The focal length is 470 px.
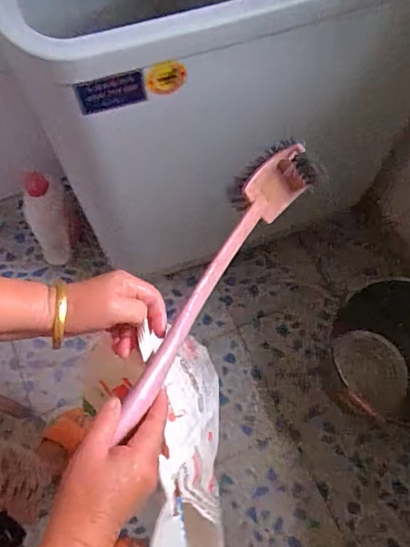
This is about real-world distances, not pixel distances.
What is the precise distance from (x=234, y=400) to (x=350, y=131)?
2.485 ft

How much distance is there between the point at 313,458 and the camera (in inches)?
49.83

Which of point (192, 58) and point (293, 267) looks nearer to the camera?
point (192, 58)

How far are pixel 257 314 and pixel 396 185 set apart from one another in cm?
51.8

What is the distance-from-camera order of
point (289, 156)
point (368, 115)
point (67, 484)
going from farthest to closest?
1. point (368, 115)
2. point (289, 156)
3. point (67, 484)

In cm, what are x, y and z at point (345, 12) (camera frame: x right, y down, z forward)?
(20.2, -37.6, 69.1)

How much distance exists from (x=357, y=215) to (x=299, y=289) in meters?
0.274

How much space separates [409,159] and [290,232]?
0.394 m

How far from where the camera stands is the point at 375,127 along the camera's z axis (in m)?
1.041

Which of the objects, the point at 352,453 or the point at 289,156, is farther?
the point at 352,453

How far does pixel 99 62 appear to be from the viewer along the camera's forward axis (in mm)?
643

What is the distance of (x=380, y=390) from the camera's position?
1.338m

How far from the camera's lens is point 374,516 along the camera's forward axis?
1.209m

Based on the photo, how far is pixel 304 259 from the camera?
1.434 m

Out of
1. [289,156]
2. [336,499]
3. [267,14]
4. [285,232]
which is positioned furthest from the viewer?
[285,232]

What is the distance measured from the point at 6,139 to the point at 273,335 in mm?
905

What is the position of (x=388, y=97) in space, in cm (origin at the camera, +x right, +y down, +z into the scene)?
(36.1, -34.6, 94.6)

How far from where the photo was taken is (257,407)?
4.333 ft

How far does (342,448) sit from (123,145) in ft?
3.170

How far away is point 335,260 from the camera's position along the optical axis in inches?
55.05

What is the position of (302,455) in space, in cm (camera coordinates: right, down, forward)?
(26.1, 48.9, 126.9)

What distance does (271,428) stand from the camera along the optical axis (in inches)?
51.14

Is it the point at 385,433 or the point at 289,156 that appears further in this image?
the point at 385,433
